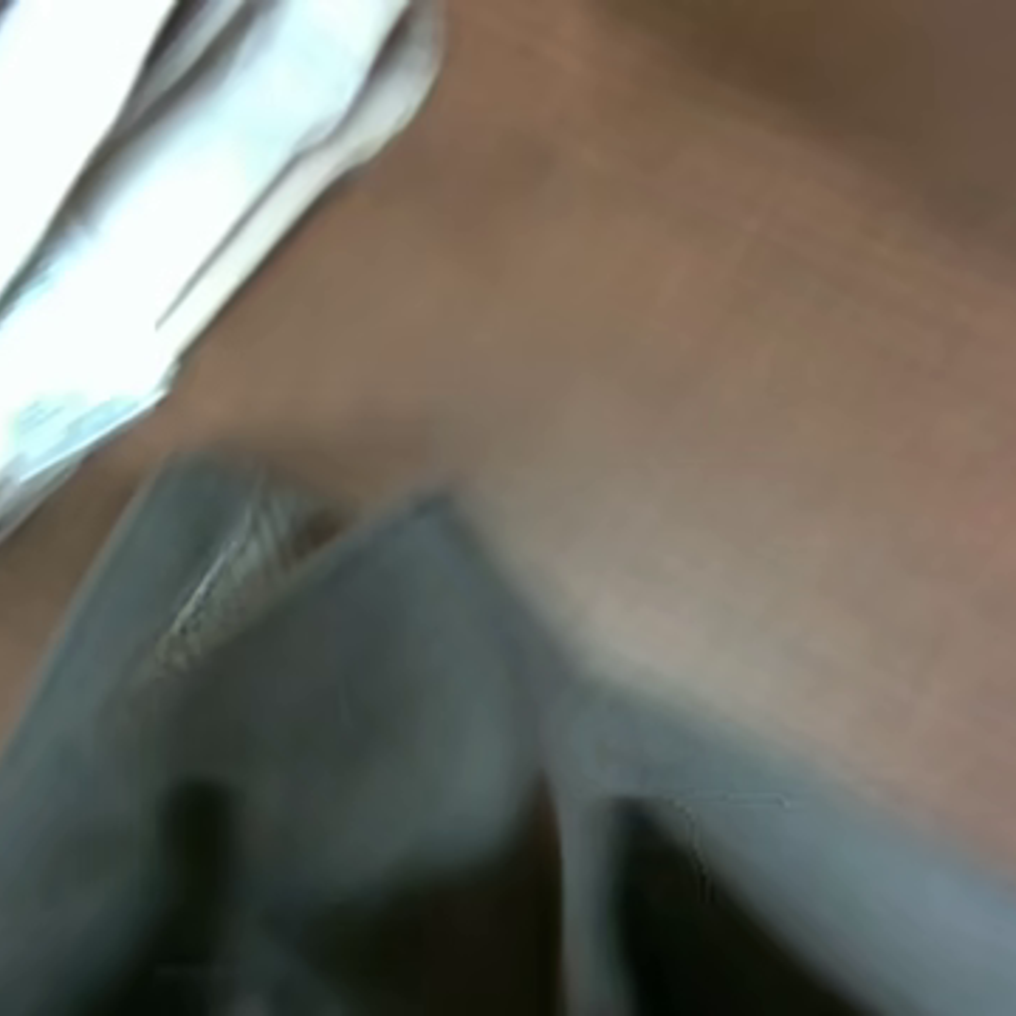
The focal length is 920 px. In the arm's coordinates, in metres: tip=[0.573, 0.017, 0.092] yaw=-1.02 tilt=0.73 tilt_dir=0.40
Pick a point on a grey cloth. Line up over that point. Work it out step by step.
Grey cloth: at (328, 814)
Where the gripper would land: (363, 797)
Offset right in the image ≈ -0.007 m
Offset up in the image ≈ -0.003 m
Image right, in the arm's axes = (cos(yaw), sin(yaw)) = (cos(-1.02), sin(-1.02)) = (0.523, -0.852)
Image up, in the arm's axes = (-sin(yaw), cos(yaw)) = (0.852, 0.523)
Move = offset right × image right + offset up × image up = -0.007 × (0.523, -0.852) + (-0.003) × (0.852, 0.523) = (-0.006, 0.004) m
New position = tip + move = (0.573, 0.017) + (-0.006, 0.004) = (0.567, 0.021) m
Distance to move = √((-0.006)² + 0.004²) = 0.007 m
Already lined up (within 0.02 m)? 0.007 < 0.02, so yes
